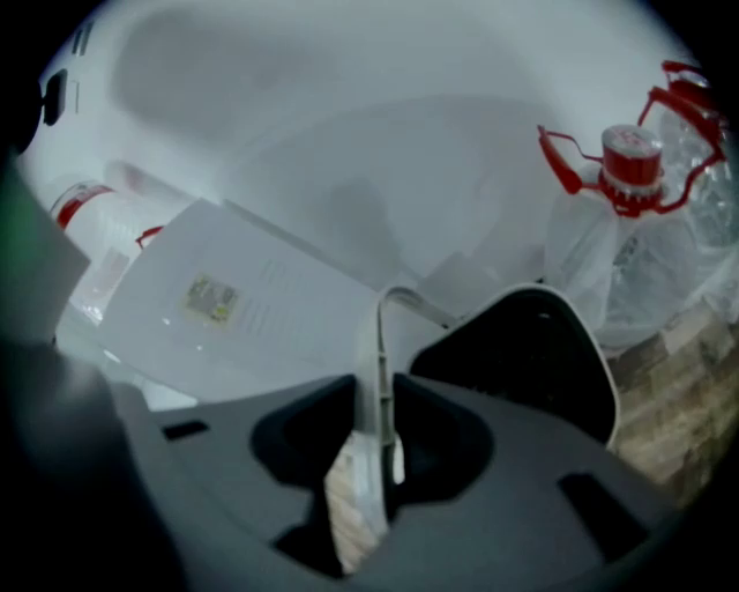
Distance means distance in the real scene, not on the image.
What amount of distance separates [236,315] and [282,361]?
0.094 metres

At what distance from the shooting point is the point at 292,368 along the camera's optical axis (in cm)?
23.4

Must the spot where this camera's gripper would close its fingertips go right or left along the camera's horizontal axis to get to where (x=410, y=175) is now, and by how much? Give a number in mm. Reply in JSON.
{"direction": "right", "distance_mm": 59}

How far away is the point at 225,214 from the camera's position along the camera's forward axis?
233 mm

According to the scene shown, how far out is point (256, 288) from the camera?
0.241 meters

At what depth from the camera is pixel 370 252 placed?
33.5 cm

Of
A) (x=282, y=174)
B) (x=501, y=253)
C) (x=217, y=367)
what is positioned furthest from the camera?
(x=501, y=253)

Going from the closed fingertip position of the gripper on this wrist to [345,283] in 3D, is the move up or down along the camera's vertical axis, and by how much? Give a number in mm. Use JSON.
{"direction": "up", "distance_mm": 68}

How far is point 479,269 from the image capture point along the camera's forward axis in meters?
0.351

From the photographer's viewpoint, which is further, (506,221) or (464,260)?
(464,260)

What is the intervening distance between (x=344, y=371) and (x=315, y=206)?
27.8 cm

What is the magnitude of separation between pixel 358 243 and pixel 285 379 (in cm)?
25.9

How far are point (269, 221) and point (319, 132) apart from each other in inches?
7.13

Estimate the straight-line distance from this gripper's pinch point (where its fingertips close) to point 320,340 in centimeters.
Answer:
19.0

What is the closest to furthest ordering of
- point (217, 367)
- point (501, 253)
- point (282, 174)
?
point (217, 367) → point (282, 174) → point (501, 253)

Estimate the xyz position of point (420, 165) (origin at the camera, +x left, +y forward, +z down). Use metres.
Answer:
(-0.065, 0.203, -0.170)

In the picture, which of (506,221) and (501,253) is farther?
(501,253)

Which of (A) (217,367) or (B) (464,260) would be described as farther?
(B) (464,260)

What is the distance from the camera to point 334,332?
295 millimetres

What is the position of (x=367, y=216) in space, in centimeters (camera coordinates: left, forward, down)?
(0.9, 27.4, -12.2)

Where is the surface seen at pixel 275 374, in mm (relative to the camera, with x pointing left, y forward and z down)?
(140, 216, 118)

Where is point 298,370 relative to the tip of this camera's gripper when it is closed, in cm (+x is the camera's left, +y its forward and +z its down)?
(10.6, 13.1, 6.7)

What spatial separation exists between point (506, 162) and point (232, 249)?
0.431m

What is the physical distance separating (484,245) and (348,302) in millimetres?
289

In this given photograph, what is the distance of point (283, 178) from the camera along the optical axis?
222 millimetres

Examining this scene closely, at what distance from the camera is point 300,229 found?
0.298 meters

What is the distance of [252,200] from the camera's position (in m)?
0.247
